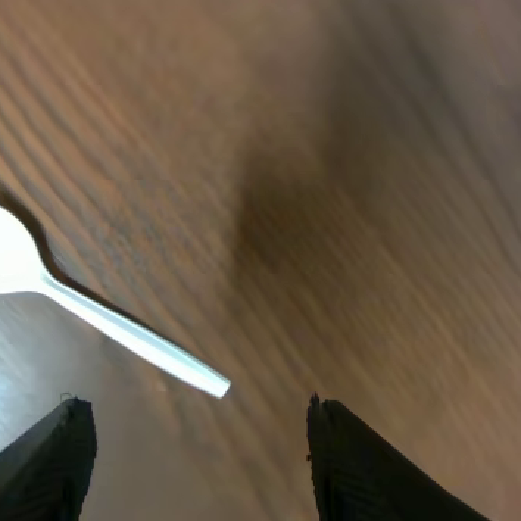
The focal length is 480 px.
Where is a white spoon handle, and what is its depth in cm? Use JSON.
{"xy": [142, 342], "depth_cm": 23.2}
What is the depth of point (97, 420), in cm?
22.9
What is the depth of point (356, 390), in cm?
25.0
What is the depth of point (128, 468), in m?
0.231
